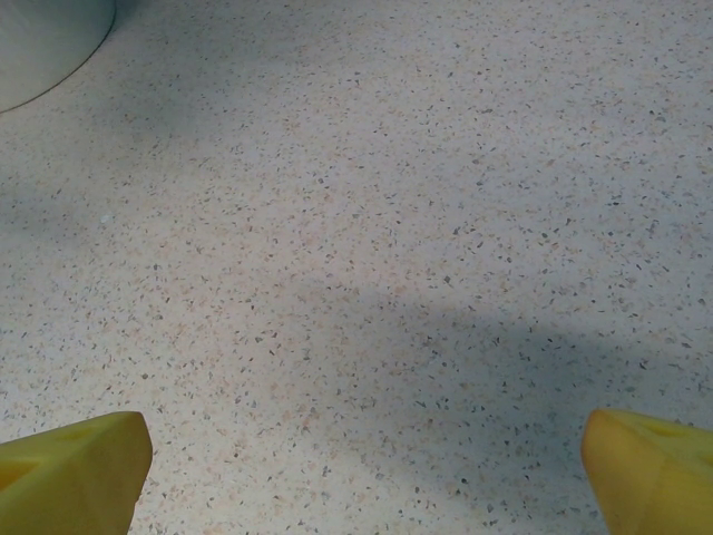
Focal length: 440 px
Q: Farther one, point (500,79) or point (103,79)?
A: point (103,79)
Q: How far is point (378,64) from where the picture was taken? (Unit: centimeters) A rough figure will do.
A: 34 cm
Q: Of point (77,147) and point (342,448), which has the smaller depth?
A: point (342,448)
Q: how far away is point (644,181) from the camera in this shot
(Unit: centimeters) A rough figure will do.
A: 24 cm
